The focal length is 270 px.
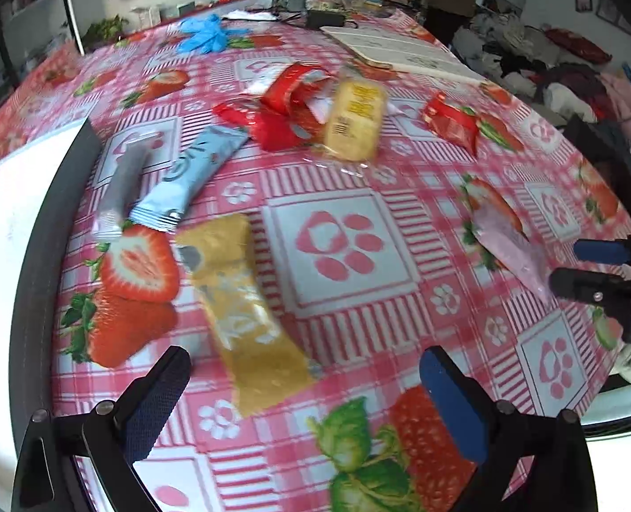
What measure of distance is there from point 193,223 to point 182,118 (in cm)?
11.9

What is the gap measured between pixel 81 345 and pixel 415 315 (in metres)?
0.180

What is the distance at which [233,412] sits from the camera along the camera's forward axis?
0.099 meters

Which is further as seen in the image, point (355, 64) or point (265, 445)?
point (355, 64)

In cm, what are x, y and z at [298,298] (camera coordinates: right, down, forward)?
(-0.8, 2.1, 13.0)

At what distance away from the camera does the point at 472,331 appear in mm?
131

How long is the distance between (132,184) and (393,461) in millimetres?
214

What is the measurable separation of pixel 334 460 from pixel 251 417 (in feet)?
0.135

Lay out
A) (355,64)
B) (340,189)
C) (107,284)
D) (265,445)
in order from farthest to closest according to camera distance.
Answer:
(355,64)
(340,189)
(107,284)
(265,445)

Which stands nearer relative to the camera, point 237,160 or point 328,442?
point 328,442

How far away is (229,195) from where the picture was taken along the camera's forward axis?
155 millimetres

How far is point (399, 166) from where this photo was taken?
0.186 meters

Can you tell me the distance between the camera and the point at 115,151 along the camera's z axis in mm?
167

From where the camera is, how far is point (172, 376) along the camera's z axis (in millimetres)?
85

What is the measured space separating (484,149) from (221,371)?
293 millimetres

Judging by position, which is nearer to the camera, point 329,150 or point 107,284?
point 107,284

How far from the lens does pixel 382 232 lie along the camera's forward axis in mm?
155

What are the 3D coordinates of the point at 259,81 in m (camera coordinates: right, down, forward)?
(-0.049, -0.159, 0.206)

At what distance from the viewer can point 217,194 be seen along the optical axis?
155 millimetres

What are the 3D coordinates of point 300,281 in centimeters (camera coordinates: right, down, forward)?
(-0.7, 1.3, 13.4)

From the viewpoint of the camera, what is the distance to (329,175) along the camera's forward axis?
0.562ft

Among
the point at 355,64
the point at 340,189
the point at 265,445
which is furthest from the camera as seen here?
the point at 355,64

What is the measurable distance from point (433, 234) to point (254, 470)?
0.161 metres
